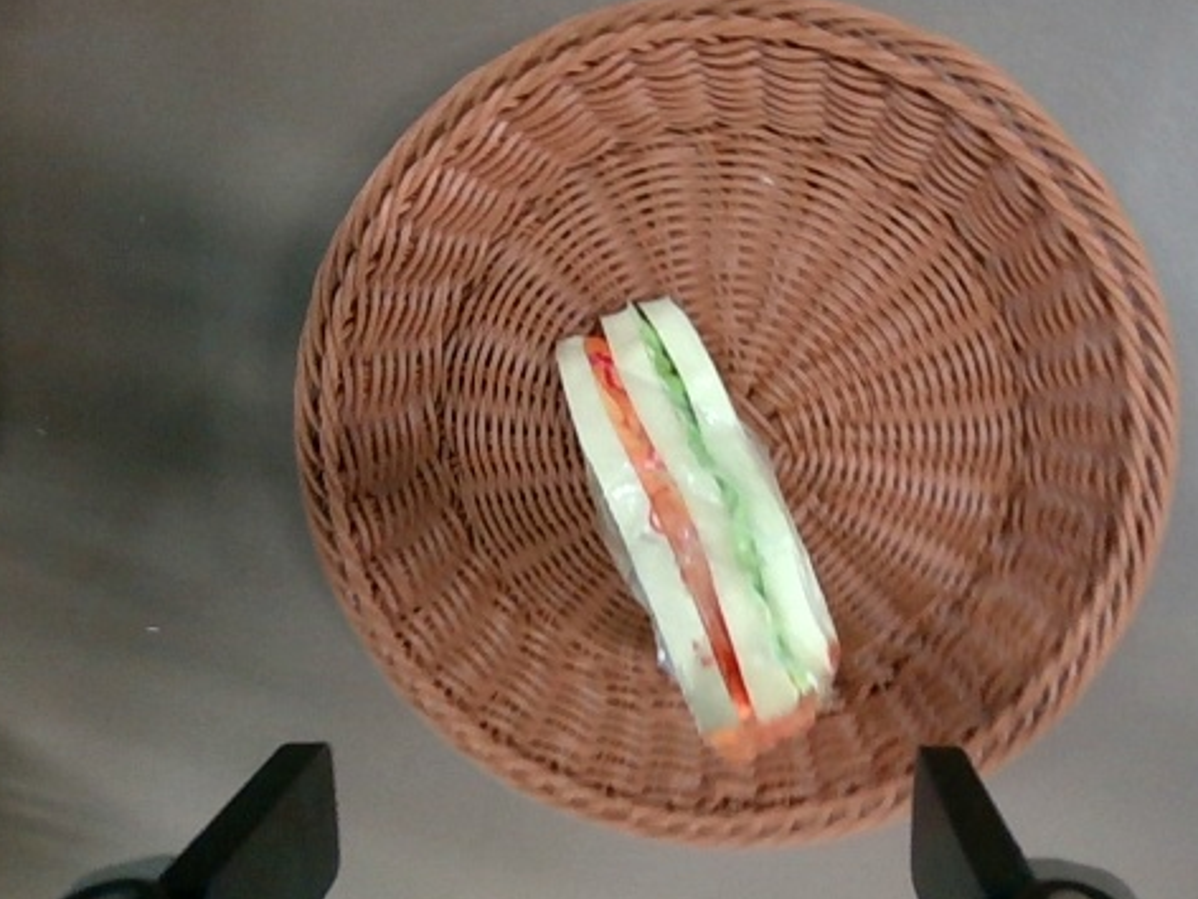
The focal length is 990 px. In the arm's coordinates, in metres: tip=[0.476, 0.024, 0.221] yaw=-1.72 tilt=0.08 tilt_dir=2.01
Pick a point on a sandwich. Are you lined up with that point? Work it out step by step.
Sandwich: pixel (699, 547)
Spot straight below the gripper: (692, 523)
Gap right in the picture ~ 0.002 m
Gap up in the picture ~ -0.007 m
Picture right, in the arm's axes = (cos(yaw), sin(yaw)) = (cos(-1.72), sin(-1.72)) = (-0.149, -0.989)
Picture up, in the arm's axes = (-sin(yaw), cos(yaw)) = (0.989, -0.149)
Move = gap right * picture right + gap up * picture up = 0.002 * (-0.149, -0.989) + (-0.007) * (0.989, -0.149) = (-0.007, -0.001) m
New position = tip + move = (0.476, 0.024) + (-0.007, -0.001) = (0.469, 0.023) m
Length of the move = sqrt((-0.007)**2 + (-0.001)**2) = 0.007 m
Lined up (within 0.02 m)? 0.007 < 0.02, so yes
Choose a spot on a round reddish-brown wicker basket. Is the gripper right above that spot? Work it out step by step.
Round reddish-brown wicker basket: pixel (953, 252)
Spot straight below the gripper: (692, 523)
Gap right in the picture ~ 0.087 m
Gap up in the picture ~ 0.078 m
Picture right, in the arm's axes = (cos(yaw), sin(yaw)) = (cos(-1.72), sin(-1.72)) = (-0.149, -0.989)
Picture up, in the arm's axes = (-sin(yaw), cos(yaw)) = (0.989, -0.149)
Move = gap right * picture right + gap up * picture up = 0.087 * (-0.149, -0.989) + 0.078 * (0.989, -0.149) = (0.064, -0.098) m
New position = tip + move = (0.476, 0.024) + (0.064, -0.098) = (0.540, -0.074) m
Length of the move = sqrt(0.064**2 + (-0.098)**2) = 0.117 m
Lined up (within 0.02 m)? 0.117 >= 0.02, so no
